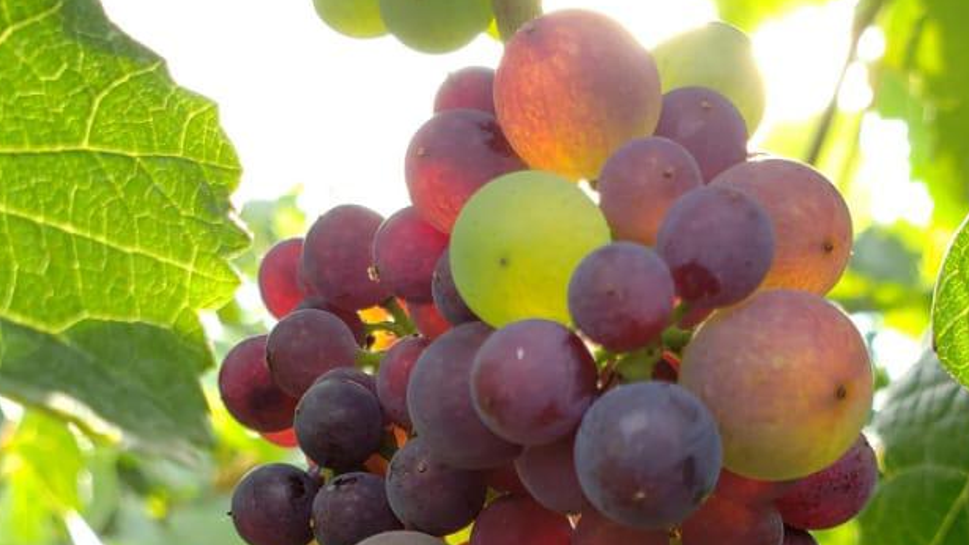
I want to know how far the green grape seen at (523,244) is from the camera. Use m. Reply in plain English. Answer: Its depth is about 0.249 meters.
Now find how far the single round grape seen at (782,381) is from the green grape seen at (523,244). Use m. Reply in plain English. Answer: Looks like 0.029 meters.
Give me the depth of the single round grape seen at (782,381). Use m. Reply in plain English. Answer: Its depth is about 0.244 meters.
Guess how far the spot at (528,205) is from the lens. Use m. Reply in plain English. Answer: Estimated at 0.249 meters.
